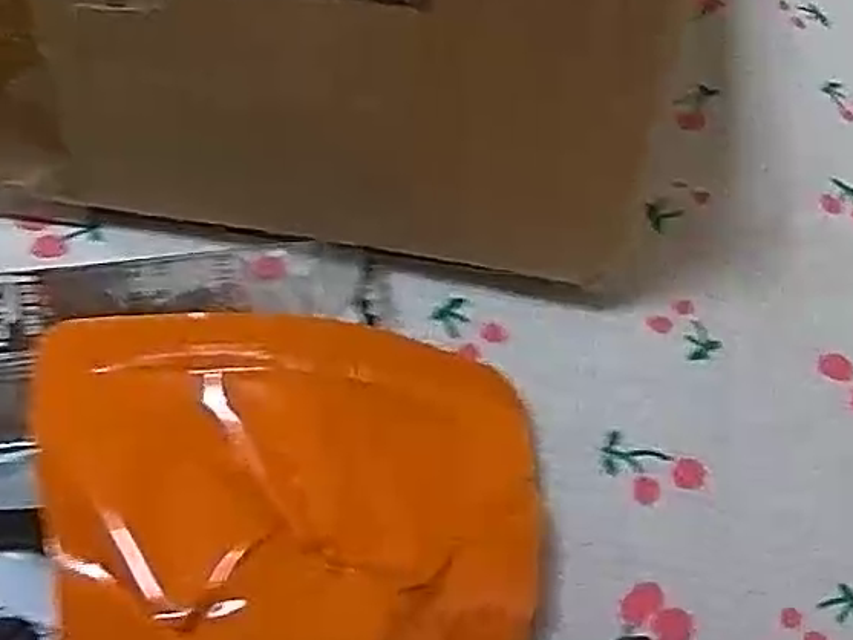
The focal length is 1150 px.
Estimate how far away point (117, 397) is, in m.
0.143
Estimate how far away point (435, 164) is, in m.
0.177
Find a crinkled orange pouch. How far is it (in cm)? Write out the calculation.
Pixel: (290, 607)
Edge pixels: (54, 635), (535, 635)
Span in pixels = 535 − 54 = 481 px
Real span ≈ 5.8 cm
Distance = focal length × real span / span in pixels = 1150 × 5.8 / 481 = 13.9 cm
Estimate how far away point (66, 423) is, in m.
0.142
